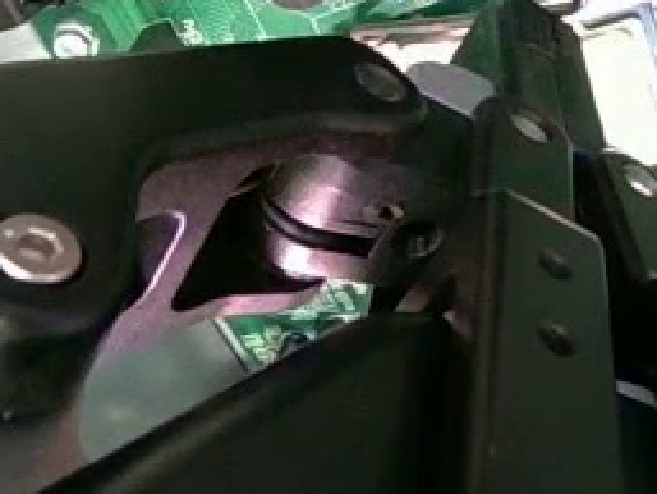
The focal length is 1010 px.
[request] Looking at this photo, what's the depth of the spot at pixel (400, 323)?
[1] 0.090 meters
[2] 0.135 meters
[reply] 1
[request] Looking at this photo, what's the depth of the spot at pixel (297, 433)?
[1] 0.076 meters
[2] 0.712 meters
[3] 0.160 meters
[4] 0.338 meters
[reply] 1
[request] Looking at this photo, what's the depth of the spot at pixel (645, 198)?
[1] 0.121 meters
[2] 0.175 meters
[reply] 1
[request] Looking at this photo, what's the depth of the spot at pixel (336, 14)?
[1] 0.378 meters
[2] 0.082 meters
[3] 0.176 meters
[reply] 3
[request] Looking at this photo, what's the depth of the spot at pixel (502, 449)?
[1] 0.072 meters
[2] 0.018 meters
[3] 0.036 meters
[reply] 1
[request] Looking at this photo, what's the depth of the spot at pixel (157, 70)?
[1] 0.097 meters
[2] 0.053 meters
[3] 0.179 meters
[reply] 1
